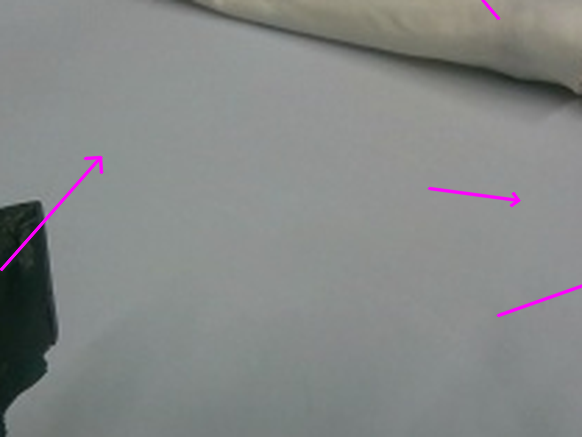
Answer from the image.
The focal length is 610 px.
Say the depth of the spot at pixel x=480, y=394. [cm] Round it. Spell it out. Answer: fourteen centimetres
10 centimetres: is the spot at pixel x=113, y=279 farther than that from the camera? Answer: yep
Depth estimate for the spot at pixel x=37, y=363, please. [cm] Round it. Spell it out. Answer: eight centimetres
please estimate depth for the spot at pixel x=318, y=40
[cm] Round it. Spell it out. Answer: twenty-seven centimetres
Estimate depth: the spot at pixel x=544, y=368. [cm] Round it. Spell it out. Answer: fifteen centimetres
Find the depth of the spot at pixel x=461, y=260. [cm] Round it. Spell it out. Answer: seventeen centimetres
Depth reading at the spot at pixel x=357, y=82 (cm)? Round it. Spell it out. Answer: twenty-four centimetres
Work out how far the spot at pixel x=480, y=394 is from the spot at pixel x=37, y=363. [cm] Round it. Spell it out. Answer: ten centimetres
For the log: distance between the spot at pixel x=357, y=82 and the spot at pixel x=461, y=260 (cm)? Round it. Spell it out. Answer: ten centimetres
